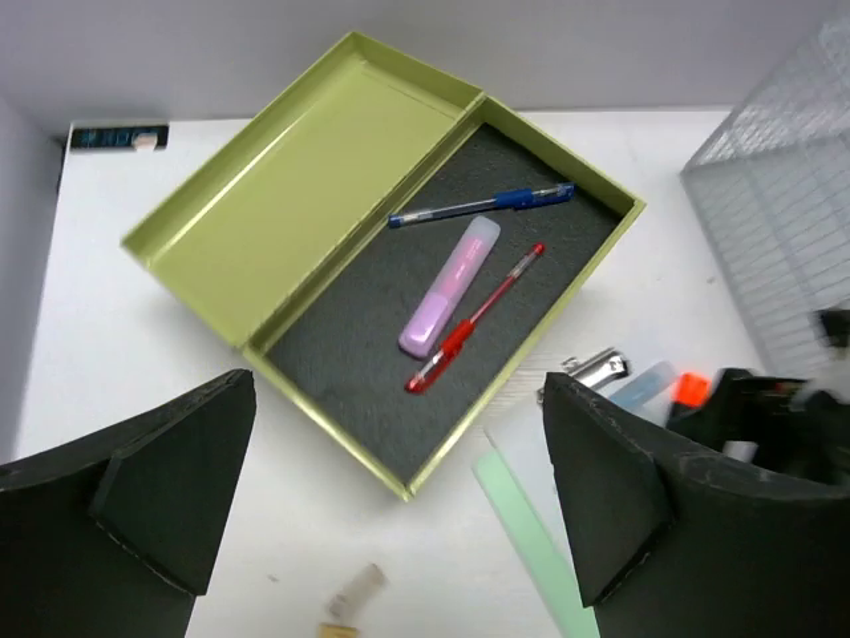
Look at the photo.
> Is it more than 0.5 meters in a straight line from the gripper's fingertips to the red pen at (420,382)?
[1] Yes [2] No
[2] No
> Is the straight-line distance from the robot's fingertips to the lilac marker at (426,324) more than 0.1 meters?
[1] No [2] Yes
[2] Yes
> Starting at the lilac marker at (426,324) in the picture, would you move down or up to reach the blue pen at (523,198)?
[1] down [2] up
[2] up
